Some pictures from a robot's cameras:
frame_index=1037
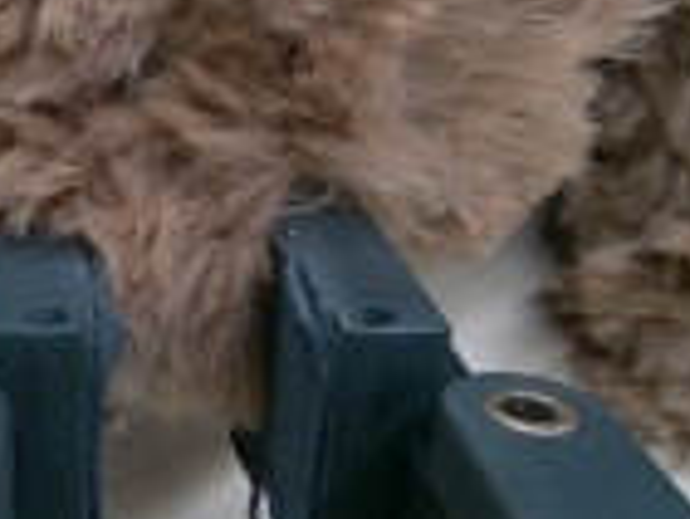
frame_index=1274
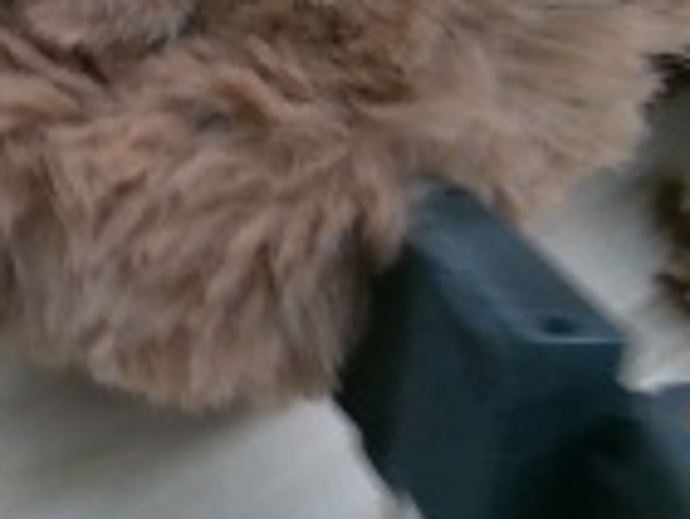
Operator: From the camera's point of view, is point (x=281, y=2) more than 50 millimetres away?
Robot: yes
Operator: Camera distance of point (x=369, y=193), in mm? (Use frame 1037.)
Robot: Point (x=369, y=193) sits 98 millimetres from the camera.
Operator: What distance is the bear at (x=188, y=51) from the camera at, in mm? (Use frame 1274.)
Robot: The distance from the camera to the bear at (x=188, y=51) is 89 millimetres.
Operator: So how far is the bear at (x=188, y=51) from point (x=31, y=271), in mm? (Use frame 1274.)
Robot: The distance of the bear at (x=188, y=51) from point (x=31, y=271) is about 23 millimetres.
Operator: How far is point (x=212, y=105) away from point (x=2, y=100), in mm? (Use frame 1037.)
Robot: The real-world distance between point (x=212, y=105) and point (x=2, y=100) is approximately 18 millimetres.
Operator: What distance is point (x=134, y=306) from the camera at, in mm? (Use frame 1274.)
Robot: The camera's distance to point (x=134, y=306) comes out to 87 millimetres.
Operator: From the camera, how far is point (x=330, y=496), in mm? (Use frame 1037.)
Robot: Relative to the camera, point (x=330, y=496) sits at a depth of 82 millimetres.
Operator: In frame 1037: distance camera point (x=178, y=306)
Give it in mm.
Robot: Measured from the camera, point (x=178, y=306) is 92 millimetres away.
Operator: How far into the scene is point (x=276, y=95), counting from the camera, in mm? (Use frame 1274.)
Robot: The camera sees point (x=276, y=95) at a depth of 90 millimetres.
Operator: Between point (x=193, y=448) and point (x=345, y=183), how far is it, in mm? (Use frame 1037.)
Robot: Measured point to point, point (x=345, y=183) and point (x=193, y=448) are 60 millimetres apart.
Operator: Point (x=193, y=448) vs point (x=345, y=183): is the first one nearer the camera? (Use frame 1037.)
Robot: no
